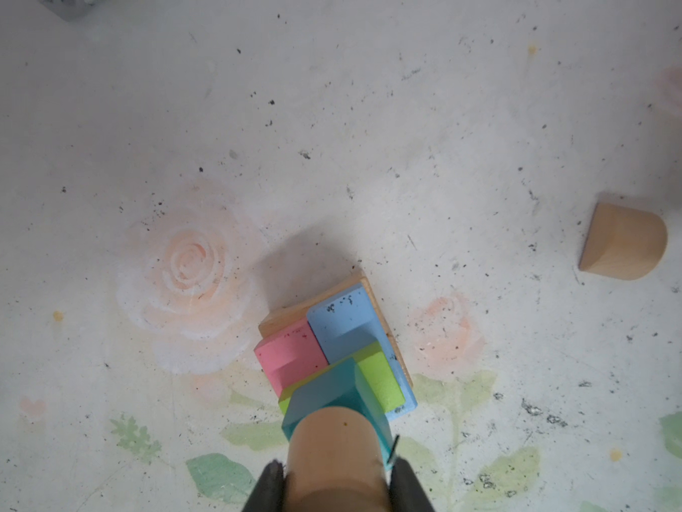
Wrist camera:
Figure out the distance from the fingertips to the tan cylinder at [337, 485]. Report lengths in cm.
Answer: roughly 1.6 cm
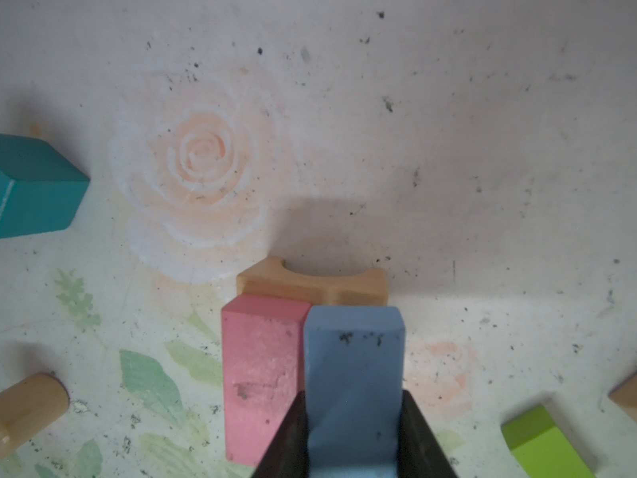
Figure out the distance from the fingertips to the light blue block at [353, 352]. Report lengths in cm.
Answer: roughly 3.1 cm
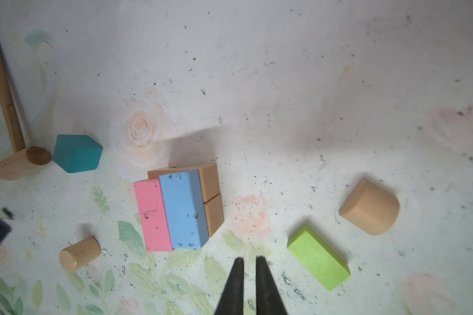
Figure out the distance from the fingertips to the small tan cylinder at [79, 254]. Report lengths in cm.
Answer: roughly 25.2 cm
